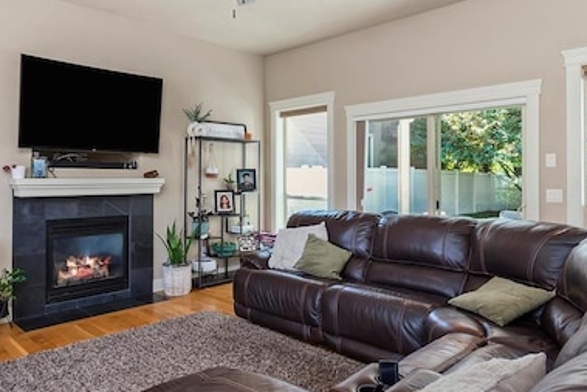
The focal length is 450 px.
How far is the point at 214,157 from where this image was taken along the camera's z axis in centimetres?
535

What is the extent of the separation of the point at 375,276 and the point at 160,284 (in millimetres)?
2490

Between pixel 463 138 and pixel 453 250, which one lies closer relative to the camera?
pixel 453 250

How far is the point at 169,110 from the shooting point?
483cm

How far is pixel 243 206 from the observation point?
562 cm

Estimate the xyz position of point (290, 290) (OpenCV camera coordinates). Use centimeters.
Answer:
(-5, 70, 337)

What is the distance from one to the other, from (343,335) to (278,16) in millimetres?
3099

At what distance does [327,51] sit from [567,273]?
368cm

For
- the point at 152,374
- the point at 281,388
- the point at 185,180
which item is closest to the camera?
the point at 281,388

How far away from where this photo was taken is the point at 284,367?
2.89m

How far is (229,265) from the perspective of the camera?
18.6 feet

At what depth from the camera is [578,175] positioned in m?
3.81

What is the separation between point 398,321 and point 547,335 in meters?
0.73

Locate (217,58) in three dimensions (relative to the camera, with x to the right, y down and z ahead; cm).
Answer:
(-96, -170, 534)

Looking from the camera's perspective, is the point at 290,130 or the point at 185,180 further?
the point at 290,130

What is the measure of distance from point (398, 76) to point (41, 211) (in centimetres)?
376

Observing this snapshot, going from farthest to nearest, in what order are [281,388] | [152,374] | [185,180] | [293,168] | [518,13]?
1. [293,168]
2. [185,180]
3. [518,13]
4. [152,374]
5. [281,388]

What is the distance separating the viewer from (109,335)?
3.34 m

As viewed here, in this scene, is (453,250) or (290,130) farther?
(290,130)

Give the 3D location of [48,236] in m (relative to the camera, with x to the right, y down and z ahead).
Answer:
(-2.24, 0.37, 3.82)

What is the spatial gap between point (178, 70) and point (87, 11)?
1159 millimetres

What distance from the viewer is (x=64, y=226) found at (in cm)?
392

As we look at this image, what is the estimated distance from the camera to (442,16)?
175 inches
